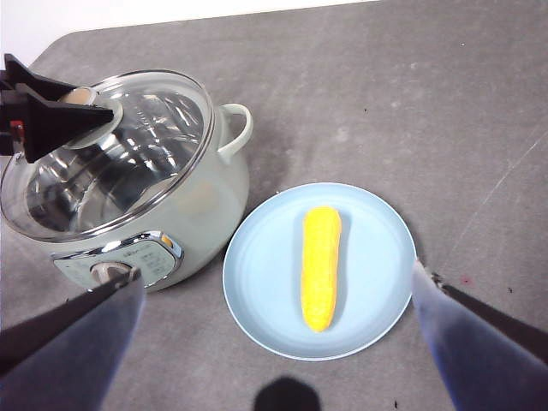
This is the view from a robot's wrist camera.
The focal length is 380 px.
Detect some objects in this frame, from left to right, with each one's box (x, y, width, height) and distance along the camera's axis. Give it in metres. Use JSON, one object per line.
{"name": "light blue plate", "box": [223, 183, 193, 177], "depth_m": 0.431}
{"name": "yellow corn cob", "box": [301, 206, 41, 126], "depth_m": 0.404}

